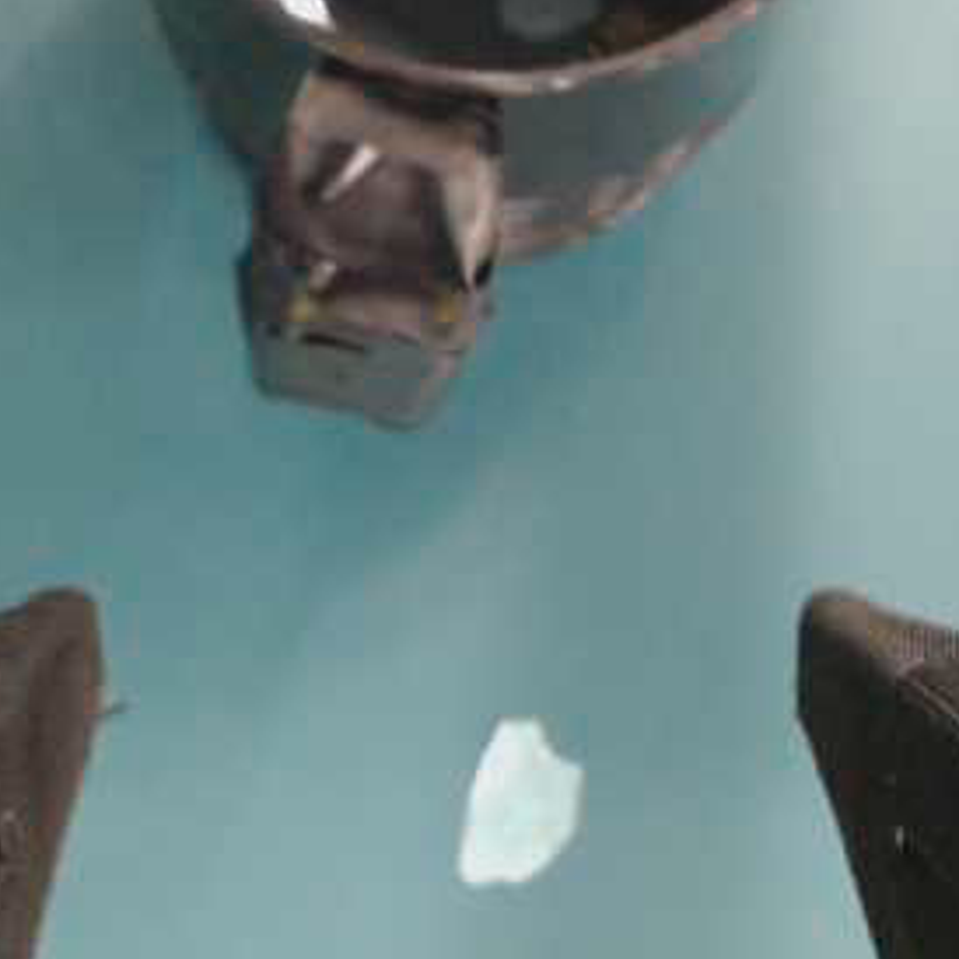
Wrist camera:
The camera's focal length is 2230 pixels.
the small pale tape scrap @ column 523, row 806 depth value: 24.4 centimetres
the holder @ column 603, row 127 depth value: 20.0 centimetres
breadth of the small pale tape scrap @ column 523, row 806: 1.3 centimetres
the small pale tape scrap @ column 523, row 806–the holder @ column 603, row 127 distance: 8.0 centimetres
